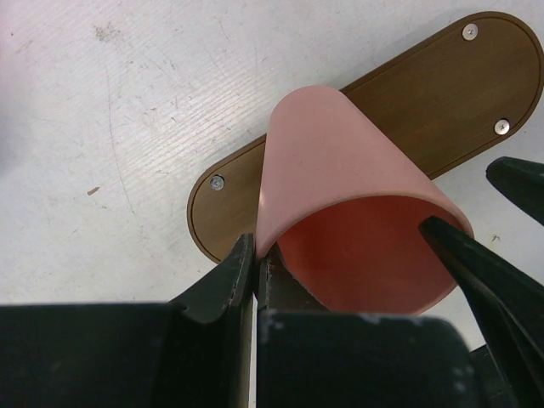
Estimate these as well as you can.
**Question:** Which lies at the greater depth: the spot at pixel <269, 132> or the salmon-pink plastic cup seen at <340, 178>?
**Answer:** The spot at pixel <269, 132>.

**Question:** Can you tell if the spot at pixel <370, 15> is closer to the camera than the spot at pixel <265, 287>? Answer yes or no.
**Answer:** No.

**Question:** Let me know the depth of the spot at pixel <308, 234>.
**Answer:** Approximately 19.3 cm.

